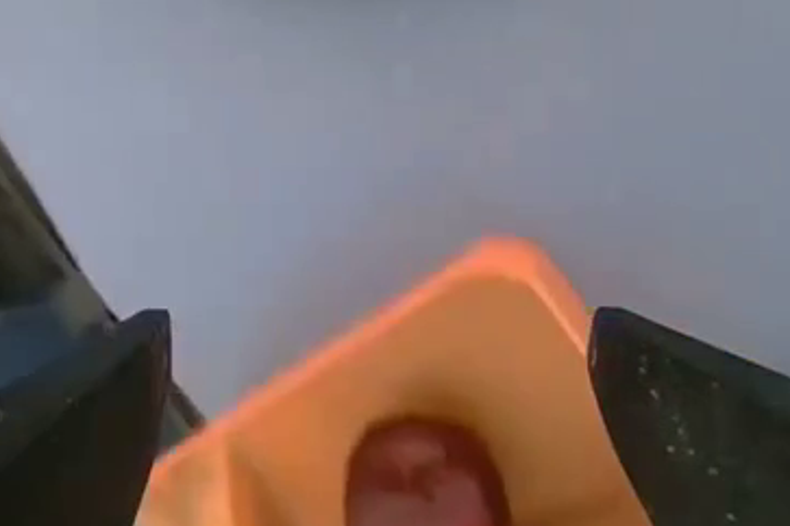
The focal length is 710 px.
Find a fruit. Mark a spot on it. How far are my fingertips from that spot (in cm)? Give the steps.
Where the fingertips would meet: at (380, 334), depth: about 10.9 cm
Fruit: at (427, 498), depth: about 25.0 cm
Forward = object depth - fingertip depth = 25.0 - 10.9 = 14.1 cm
Right of the fingertips: about 3.1 cm
Down from the fingertips: about 8.3 cm
Total distance = sqrt(forward^2 + right^2 + down^2) = sqrt(14.1^2 + 3.1^2 + 8.3^2) = 16.7 cm
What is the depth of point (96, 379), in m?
0.08
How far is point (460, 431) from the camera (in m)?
0.28
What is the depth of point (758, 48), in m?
0.22
